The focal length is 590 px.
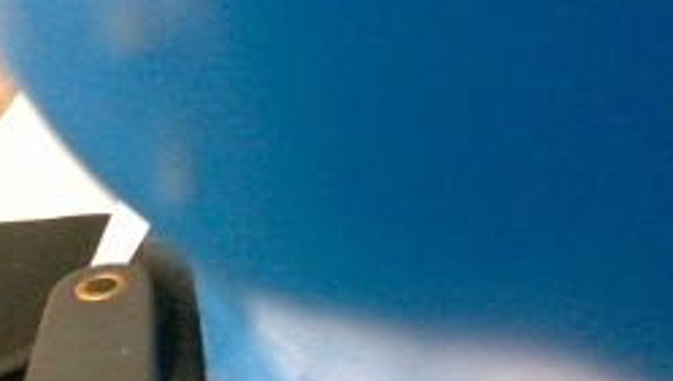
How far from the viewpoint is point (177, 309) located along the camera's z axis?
0.279ft

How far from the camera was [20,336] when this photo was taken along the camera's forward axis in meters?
0.286

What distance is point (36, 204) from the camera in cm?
100.9

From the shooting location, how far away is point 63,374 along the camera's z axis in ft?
0.214

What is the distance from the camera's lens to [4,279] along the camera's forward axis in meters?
0.304

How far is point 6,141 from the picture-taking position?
1.111m

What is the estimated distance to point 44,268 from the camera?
12.27 inches

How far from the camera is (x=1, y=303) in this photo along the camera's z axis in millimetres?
295

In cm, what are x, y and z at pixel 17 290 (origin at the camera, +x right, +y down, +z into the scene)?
(-16.4, 5.1, 30.1)

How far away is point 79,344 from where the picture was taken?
6.9 cm
